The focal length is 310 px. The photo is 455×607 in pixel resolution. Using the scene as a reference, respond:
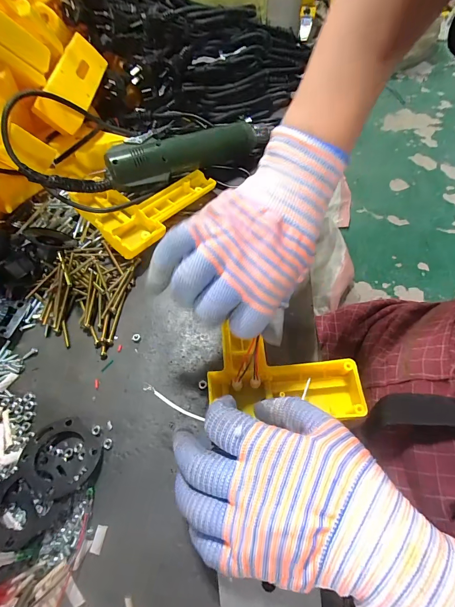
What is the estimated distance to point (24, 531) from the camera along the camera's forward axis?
0.20m

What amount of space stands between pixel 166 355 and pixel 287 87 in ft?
1.51

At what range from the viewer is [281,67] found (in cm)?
47.8

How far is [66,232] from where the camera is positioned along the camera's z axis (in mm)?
353

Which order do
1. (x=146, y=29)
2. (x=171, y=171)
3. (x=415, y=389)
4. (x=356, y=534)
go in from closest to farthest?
(x=356, y=534), (x=415, y=389), (x=171, y=171), (x=146, y=29)

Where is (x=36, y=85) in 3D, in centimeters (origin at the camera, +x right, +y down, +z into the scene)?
(-21.8, -25.0, 35.3)

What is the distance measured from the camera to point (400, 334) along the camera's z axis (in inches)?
14.54

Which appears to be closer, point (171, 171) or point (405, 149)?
point (171, 171)

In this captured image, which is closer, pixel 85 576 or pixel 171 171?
pixel 85 576

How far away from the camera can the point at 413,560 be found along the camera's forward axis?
0.14m

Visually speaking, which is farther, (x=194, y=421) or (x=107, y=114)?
(x=107, y=114)

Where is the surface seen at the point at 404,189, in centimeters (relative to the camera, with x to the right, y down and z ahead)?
(83.4, -53.8, 145.1)

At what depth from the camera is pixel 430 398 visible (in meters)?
0.27

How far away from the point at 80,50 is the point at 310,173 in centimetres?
35.8

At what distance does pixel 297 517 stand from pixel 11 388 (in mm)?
256

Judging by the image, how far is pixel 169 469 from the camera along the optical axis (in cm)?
23.6

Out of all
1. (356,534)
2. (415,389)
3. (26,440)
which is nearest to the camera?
(356,534)

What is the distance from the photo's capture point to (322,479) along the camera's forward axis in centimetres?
16.5

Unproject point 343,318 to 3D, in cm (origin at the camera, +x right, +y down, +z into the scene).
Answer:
(15.8, 2.1, 42.1)

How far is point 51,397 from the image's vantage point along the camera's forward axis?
269mm

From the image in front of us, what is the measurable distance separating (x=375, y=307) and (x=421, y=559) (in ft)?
1.10

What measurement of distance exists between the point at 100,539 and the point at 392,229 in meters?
1.46

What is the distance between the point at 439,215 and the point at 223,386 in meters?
1.50
